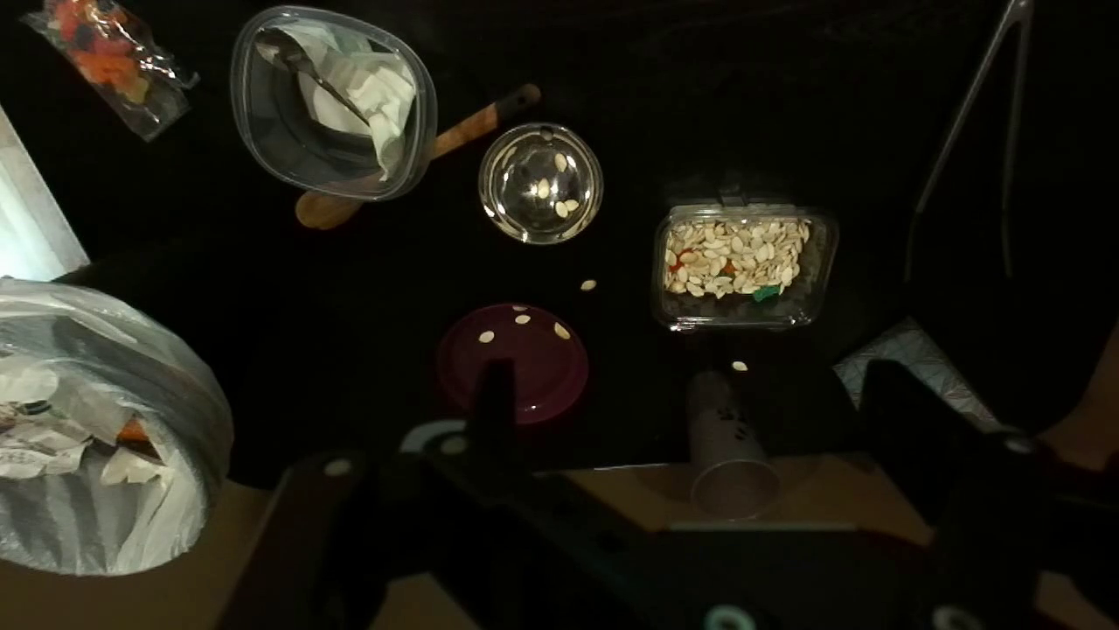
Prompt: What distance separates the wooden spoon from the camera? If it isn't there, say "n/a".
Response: 644 millimetres.

